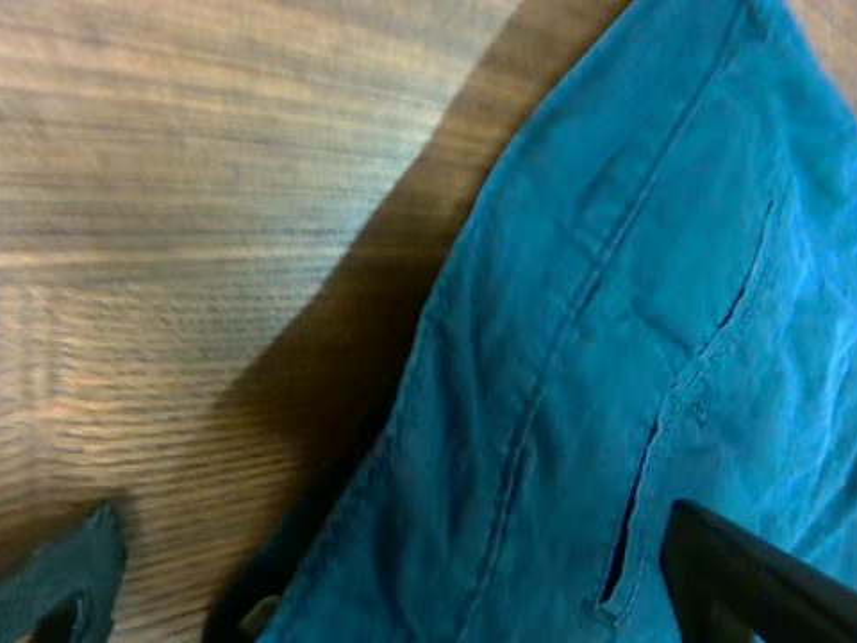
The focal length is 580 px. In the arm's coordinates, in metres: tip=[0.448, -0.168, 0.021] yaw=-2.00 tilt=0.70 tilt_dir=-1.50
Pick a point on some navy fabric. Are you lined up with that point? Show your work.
Navy fabric: pixel (675, 331)
Spot straight below the gripper: (295, 462)
Error right in the image: about 0.135 m
Error up in the image: about 0.018 m
Image right, in the arm's axes = (cos(yaw), sin(yaw)) = (cos(-2.00), sin(-2.00)) = (-0.416, -0.909)
Image up, in the arm's axes = (-sin(yaw), cos(yaw)) = (0.909, -0.416)
Move = error right * image right + error up * image up = 0.135 * (-0.416, -0.909) + 0.018 * (0.909, -0.416) = (-0.040, -0.130) m
Target = tip + move = (0.448, -0.168) + (-0.040, -0.130) = (0.408, -0.298) m
Distance to move = sqrt((-0.040)^2 + (-0.130)^2) = 0.136 m
Lined up (within 0.02 m)? 0.136 >= 0.02, so no
